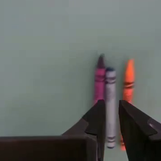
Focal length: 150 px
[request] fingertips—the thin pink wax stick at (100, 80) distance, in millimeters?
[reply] Roughly 50 millimetres.
